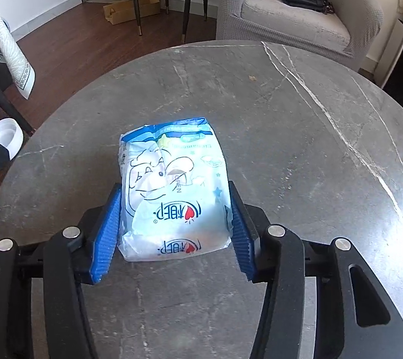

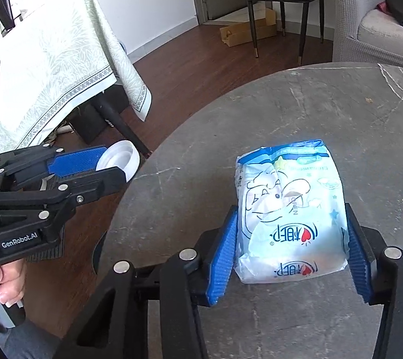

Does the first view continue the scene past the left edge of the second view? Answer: no
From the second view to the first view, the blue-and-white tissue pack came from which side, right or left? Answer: right
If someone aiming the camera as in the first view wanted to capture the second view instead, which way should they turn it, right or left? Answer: left
